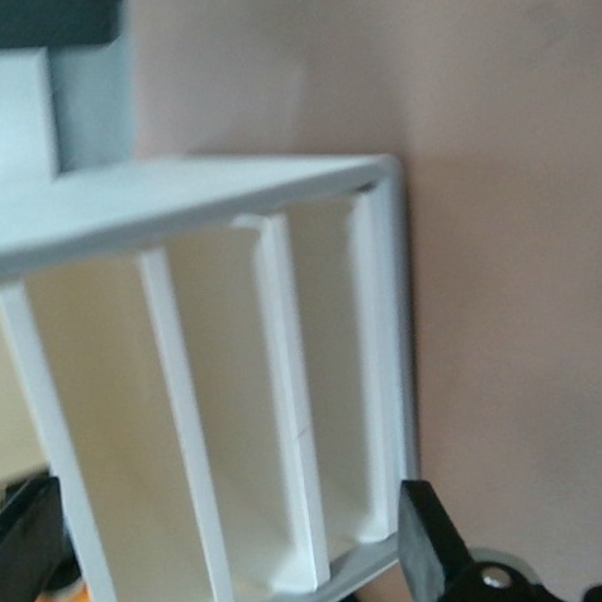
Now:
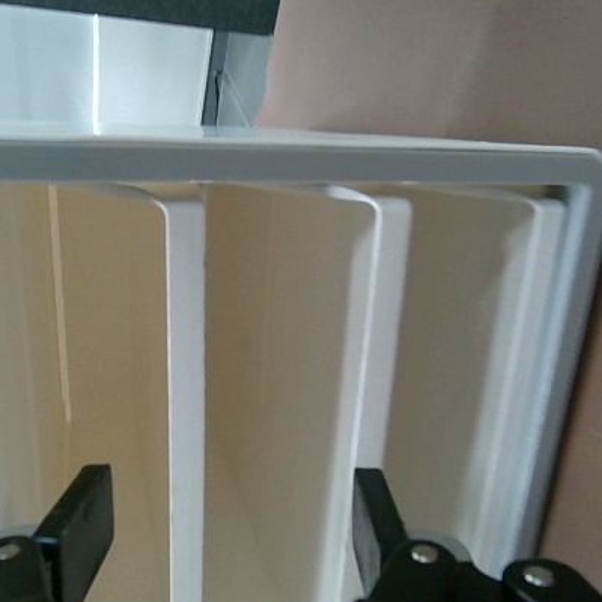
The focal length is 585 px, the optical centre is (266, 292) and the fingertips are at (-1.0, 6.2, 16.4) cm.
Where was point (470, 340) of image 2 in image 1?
[341, 291]
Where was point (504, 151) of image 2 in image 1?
[332, 171]
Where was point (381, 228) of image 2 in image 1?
[271, 236]
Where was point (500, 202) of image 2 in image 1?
[337, 198]
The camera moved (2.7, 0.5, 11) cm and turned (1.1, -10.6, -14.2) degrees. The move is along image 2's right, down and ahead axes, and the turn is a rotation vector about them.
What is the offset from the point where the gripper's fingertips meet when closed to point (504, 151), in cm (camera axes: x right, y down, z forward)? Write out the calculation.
In image 1: (332, 171)
Lens distortion: small
Without the rotation = (332, 171) rotated by (-1.1, 10.6, 14.2) degrees = (472, 212)
Shift in y = 212 - 151 = 61 px
Pixels from centre = 212 - 292 = -80 px
Depth = (focal length * move down - pixels from centre * move ahead) / shift = (585 * 0.5 - (-80) * 11) / 61 = (292.5 - (-880)) / 61 = 1172.5 / 61 = 19.2 cm
Right of the camera = (x - centre x) * depth / focal length = (504 - 266) * 19.2 / 585 = 7.8 cm
Down from the camera = (y - centre y) * depth / focal length = (151 - 292) * 19.2 / 585 = -4.6 cm
Offset = (right, down, depth) - fingertips = (7.8, -4.6, 19.2) - (-1.0, 6.2, 16.4) = (8.8, -10.8, 2.8) cm
Between the fingers? no
